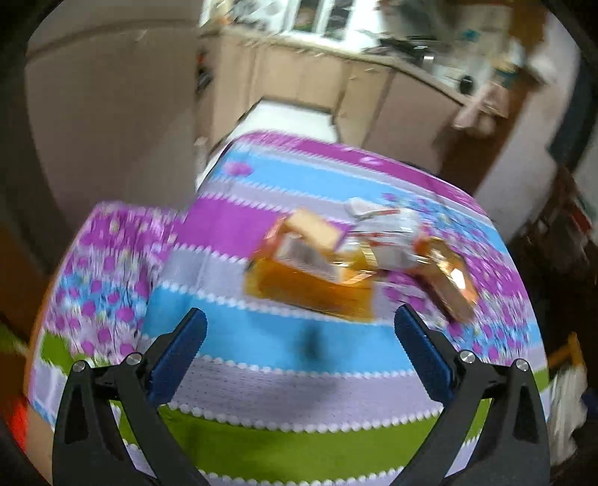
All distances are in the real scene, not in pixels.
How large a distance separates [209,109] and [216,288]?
3.772ft

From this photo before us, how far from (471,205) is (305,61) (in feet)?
7.763

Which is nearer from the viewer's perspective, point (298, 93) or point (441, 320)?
point (441, 320)

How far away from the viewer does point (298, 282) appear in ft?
0.558

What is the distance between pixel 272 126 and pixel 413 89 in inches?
47.82

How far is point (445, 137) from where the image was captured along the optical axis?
0.991 meters

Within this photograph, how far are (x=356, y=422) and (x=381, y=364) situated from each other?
2.13 inches

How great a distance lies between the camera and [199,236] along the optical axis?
208 millimetres

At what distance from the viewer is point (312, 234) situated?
203 millimetres

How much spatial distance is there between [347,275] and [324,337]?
0.174 feet

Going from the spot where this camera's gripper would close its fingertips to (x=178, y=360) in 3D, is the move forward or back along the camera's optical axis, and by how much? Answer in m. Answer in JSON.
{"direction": "back", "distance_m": 0.056}

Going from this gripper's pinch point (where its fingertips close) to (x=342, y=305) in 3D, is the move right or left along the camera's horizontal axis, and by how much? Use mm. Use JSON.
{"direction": "right", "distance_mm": 34}

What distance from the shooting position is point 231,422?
116 millimetres

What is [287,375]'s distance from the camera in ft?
0.485

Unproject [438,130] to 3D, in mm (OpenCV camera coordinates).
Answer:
(751, -635, 968)

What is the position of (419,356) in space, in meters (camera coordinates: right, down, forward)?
(0.051, 0.047, 0.081)

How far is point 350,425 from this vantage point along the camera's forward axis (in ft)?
0.423

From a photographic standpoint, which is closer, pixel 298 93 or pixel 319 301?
pixel 319 301

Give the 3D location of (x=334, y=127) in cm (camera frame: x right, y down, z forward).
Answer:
(32.5, -117.2, 201.5)

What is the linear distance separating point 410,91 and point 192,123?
0.990 meters

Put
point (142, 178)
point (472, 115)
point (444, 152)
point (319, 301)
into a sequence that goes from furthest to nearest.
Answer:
point (444, 152)
point (472, 115)
point (142, 178)
point (319, 301)

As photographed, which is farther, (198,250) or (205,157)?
(205,157)

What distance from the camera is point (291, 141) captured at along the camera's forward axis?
1.265 ft

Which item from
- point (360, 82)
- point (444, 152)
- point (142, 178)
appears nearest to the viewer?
point (142, 178)

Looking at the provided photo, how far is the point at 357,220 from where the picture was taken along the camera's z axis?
275 mm

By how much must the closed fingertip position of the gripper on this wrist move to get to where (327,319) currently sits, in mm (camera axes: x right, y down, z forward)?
(23, 26, 54)

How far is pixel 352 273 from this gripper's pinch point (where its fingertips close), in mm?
61
